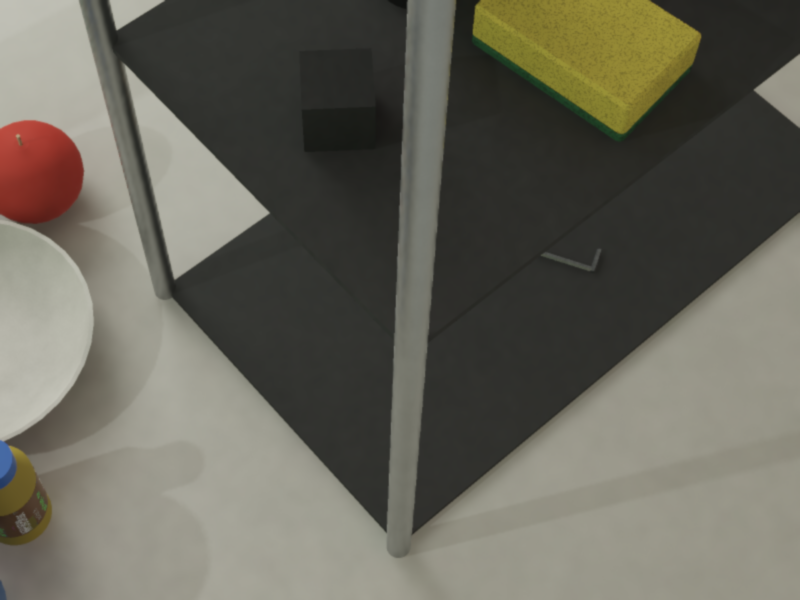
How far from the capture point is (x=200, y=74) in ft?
2.55

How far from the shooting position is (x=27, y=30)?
3.757ft

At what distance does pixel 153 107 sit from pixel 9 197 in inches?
6.00

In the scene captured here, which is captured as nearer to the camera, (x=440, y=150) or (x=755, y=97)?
(x=440, y=150)

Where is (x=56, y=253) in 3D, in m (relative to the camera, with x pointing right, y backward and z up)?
(-0.239, -1.007, 0.032)

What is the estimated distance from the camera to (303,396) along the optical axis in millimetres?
990

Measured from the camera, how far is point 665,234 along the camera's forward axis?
41.72 inches

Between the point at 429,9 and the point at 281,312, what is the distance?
57.1cm

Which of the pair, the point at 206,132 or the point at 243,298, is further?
the point at 243,298

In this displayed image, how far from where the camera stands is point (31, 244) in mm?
1016

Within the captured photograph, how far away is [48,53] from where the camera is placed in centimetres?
113.5

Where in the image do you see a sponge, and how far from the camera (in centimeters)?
(591,54), 75.1 centimeters

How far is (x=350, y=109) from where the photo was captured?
28.55 inches

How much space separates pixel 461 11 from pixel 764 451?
384mm

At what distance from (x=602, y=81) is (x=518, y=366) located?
0.31m

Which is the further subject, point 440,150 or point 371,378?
point 371,378

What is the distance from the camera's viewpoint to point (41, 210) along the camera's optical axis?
101.9cm

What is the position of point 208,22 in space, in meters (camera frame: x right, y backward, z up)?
(-0.105, -0.796, 0.153)
